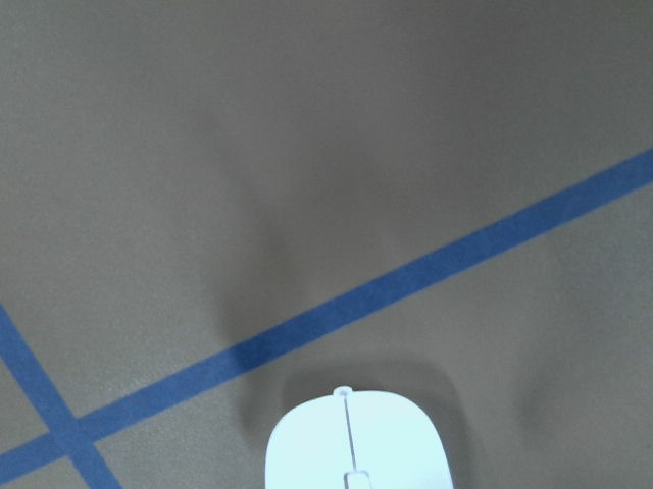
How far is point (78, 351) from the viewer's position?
0.16 meters

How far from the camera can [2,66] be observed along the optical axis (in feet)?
0.46

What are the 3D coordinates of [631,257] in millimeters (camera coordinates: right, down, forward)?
(101, 4, 157)

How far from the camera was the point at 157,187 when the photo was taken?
150 mm

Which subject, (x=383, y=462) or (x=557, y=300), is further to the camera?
(x=557, y=300)

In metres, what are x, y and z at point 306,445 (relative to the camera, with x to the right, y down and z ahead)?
(-0.006, 0.058, 0.136)

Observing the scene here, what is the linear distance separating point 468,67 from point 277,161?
65mm

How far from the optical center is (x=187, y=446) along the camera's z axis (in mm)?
167

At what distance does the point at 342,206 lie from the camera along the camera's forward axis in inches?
5.97

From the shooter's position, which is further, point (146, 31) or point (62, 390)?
point (62, 390)

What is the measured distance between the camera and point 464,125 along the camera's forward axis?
0.15 meters

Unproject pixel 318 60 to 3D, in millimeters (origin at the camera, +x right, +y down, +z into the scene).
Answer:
(-2, -56, 143)

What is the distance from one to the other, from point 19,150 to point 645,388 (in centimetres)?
22.3

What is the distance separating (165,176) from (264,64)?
0.05 metres

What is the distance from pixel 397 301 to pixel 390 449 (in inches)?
1.81

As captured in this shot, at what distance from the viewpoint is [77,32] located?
14.0 cm

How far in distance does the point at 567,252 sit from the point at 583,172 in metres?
0.03

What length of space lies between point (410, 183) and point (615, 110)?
67mm

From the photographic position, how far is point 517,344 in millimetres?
161

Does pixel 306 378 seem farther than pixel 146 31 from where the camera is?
Yes

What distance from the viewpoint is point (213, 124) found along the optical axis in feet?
0.48
